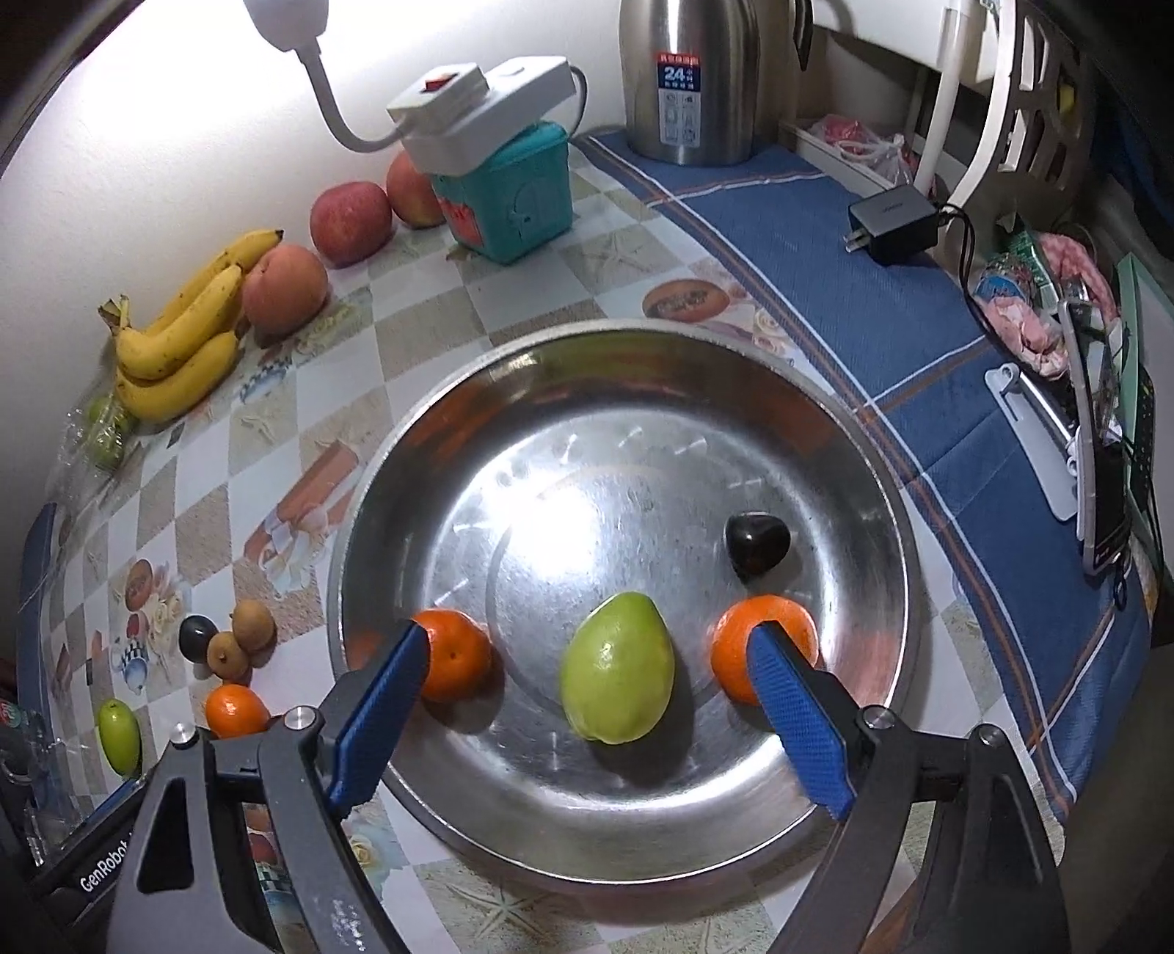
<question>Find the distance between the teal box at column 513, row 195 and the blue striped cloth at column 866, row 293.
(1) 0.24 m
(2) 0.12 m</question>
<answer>1</answer>
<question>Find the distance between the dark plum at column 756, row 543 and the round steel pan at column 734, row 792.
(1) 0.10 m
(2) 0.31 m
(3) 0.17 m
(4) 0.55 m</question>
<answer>1</answer>
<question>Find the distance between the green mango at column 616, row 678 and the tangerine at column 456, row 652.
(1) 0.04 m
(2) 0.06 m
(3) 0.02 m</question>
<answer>2</answer>
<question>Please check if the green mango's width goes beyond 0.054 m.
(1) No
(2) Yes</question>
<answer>1</answer>
